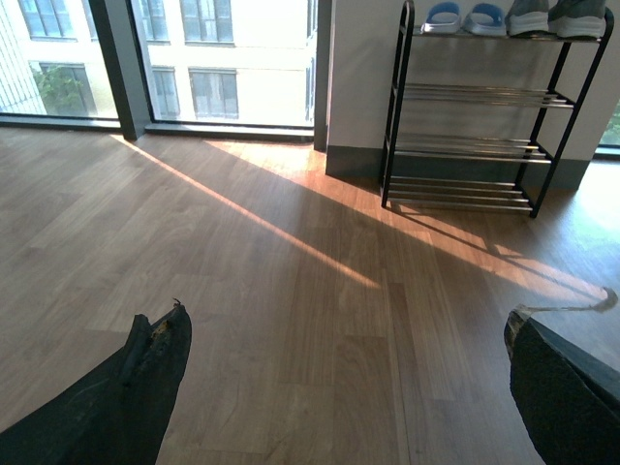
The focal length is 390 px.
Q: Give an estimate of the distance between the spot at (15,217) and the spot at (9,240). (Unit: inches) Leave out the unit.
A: 5.3
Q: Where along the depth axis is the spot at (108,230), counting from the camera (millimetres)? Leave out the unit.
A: 1053
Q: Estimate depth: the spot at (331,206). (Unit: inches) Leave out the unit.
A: 46.1
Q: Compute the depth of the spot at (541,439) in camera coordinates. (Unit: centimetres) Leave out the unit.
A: 8.7
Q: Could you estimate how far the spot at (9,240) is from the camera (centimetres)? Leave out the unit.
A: 101.3
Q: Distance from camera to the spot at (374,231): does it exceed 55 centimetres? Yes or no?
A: yes
